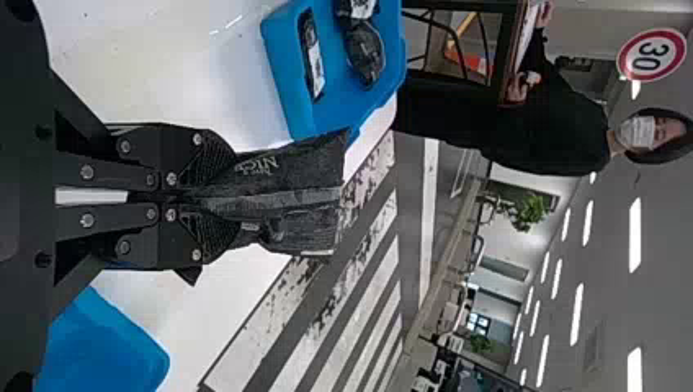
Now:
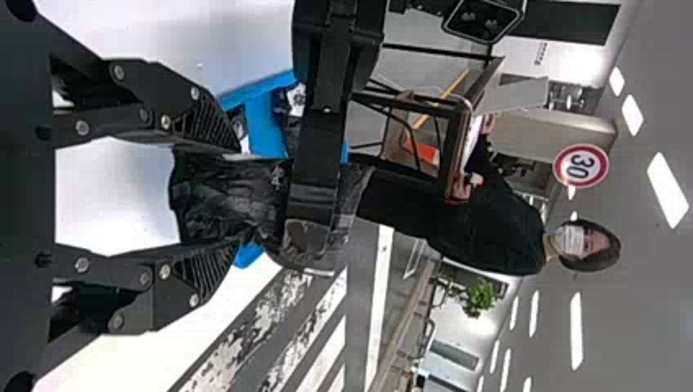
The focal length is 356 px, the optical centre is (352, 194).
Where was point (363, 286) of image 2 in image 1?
[412, 207]
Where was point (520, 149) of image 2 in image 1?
[576, 46]
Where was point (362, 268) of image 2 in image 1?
[409, 190]
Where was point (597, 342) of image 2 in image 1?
[658, 244]
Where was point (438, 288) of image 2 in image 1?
[486, 205]
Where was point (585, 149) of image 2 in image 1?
[659, 34]
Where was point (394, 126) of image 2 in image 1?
[436, 34]
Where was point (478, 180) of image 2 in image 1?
[535, 78]
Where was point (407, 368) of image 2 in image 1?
[458, 282]
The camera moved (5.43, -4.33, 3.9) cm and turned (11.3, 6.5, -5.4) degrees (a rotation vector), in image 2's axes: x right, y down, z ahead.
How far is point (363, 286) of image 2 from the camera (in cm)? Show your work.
Same point in image 1: (412, 207)
Lens distortion: small
Corrected for the turn = (412, 207) rotated by (-11.3, -6.5, 5.4) degrees = (367, 282)
Parallax in x = 367 - 363 = 4 px, too small to triangulate
Depth ~ 429.8 cm
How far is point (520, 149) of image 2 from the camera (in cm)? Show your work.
Same point in image 1: (576, 46)
Lens distortion: small
Corrected for the turn = (576, 46) rotated by (-11.3, -6.5, 5.4) degrees = (522, 146)
Parallax in y = 146 - 149 = -3 px, too small to triangulate
Depth ~ 483.1 cm
